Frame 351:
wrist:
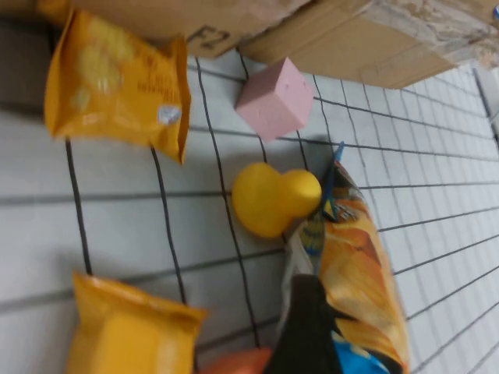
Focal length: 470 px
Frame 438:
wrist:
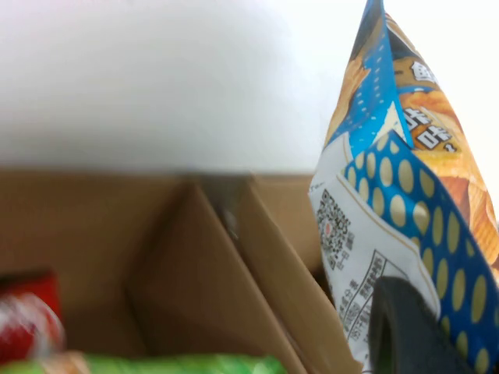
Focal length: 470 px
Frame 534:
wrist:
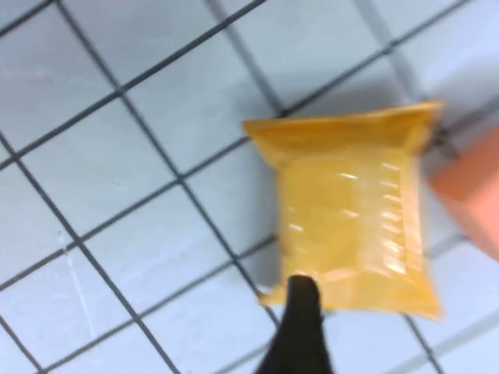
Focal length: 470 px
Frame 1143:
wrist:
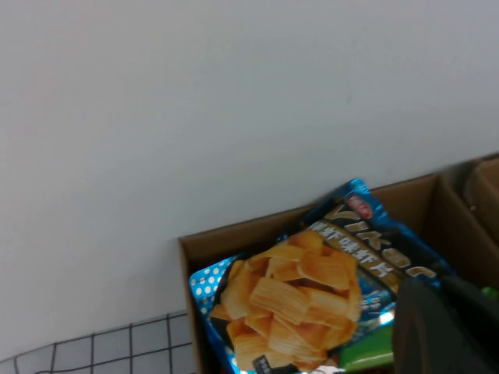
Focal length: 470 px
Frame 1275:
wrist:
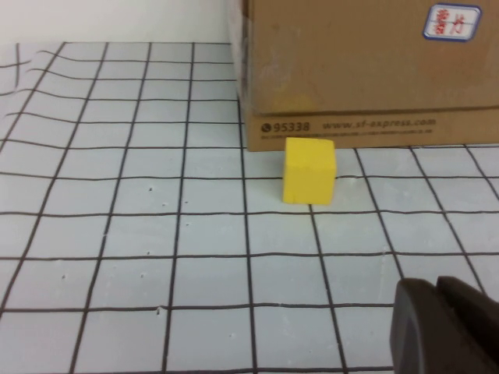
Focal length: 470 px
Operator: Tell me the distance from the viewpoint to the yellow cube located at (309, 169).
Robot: 0.34 metres
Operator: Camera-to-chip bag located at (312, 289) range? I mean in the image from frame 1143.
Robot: 0.44 metres
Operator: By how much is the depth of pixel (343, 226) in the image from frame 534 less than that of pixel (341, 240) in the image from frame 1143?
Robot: 0.31 metres
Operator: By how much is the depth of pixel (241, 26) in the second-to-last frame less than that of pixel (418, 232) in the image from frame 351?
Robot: 0.11 metres
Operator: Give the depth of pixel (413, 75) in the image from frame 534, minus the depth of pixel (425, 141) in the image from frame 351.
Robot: -0.37 metres
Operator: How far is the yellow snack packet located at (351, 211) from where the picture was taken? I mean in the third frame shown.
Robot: 0.17 metres
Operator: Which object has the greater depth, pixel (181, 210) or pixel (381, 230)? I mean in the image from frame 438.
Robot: pixel (181, 210)
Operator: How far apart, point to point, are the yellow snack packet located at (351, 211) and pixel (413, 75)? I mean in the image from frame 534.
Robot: 0.06 metres
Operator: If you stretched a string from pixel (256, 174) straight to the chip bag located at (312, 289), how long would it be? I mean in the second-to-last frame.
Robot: 0.13 metres
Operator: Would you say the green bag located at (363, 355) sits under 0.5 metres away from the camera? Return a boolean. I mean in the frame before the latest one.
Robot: true
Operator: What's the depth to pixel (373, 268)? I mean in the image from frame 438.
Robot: 0.12 metres
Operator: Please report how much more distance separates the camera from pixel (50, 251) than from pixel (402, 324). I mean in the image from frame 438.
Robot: 0.27 metres
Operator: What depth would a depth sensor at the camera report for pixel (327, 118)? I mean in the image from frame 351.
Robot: 0.40 metres
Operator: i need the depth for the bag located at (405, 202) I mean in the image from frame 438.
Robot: 0.11 metres
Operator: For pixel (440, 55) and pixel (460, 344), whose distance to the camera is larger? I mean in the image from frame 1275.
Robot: pixel (440, 55)
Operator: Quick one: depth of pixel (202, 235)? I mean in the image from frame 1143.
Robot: 0.53 metres
